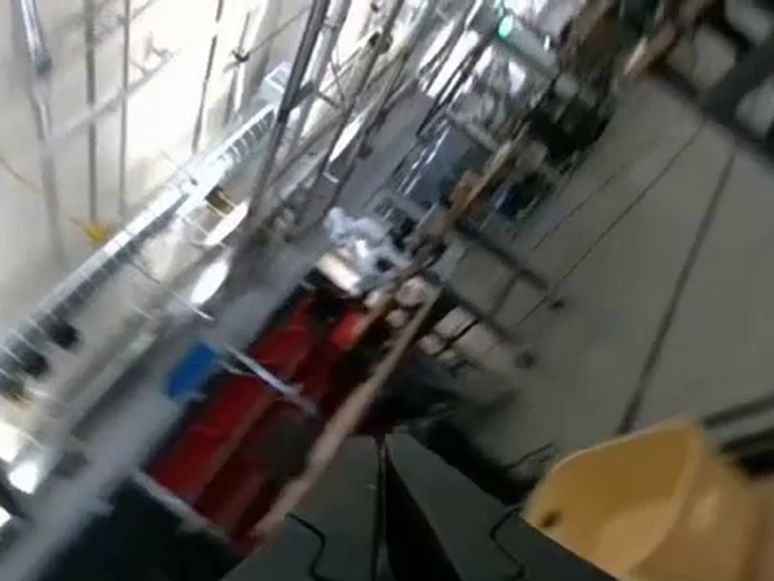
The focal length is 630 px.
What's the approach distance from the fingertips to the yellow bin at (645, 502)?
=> Approximately 28.6 centimeters
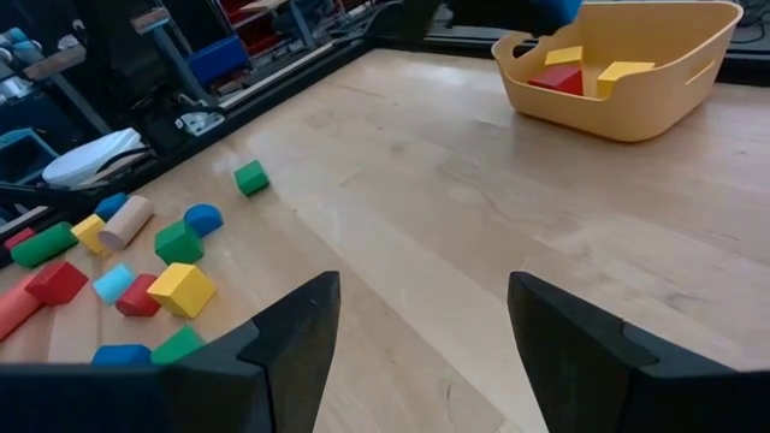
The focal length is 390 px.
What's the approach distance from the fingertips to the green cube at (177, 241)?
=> Approximately 21.8 centimeters
